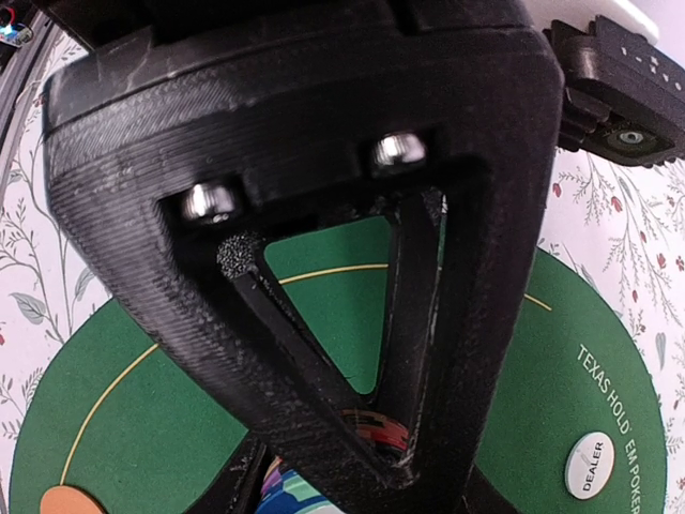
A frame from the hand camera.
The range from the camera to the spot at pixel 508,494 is 168 millimetres.
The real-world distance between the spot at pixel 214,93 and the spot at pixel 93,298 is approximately 188 millimetres.
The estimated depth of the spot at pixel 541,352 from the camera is 197 millimetres.
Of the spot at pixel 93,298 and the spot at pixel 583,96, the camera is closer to the spot at pixel 583,96.
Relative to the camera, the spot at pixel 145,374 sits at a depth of 160 millimetres.
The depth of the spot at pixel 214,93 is 33 millimetres.
